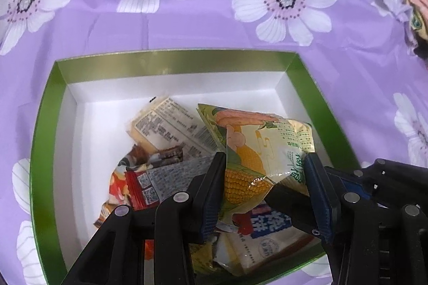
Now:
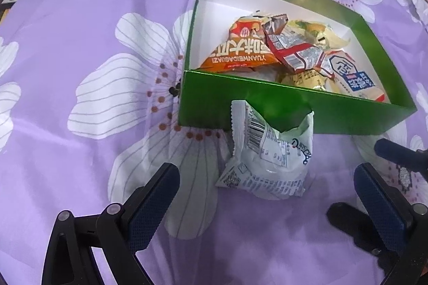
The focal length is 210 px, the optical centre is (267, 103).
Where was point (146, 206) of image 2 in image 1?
on the gripper
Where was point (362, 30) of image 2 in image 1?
[300, 76]
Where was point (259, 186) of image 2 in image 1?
out of view
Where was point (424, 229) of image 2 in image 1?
on the gripper
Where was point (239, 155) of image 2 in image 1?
out of view
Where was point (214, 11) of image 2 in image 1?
[93, 118]
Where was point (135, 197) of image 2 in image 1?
on the gripper
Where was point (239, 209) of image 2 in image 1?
out of view
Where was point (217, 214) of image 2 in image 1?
out of view
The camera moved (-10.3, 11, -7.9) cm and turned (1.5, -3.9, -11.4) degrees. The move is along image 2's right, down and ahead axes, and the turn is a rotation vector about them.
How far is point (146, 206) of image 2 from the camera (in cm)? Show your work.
Match in image 1: it moves with the camera, so can't triangulate
Depth by eye ≈ 6.8 cm
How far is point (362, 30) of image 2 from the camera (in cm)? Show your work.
Match in image 1: (300, 76)
Lens distortion: too large to triangulate
Depth by eye ≈ 31.7 cm
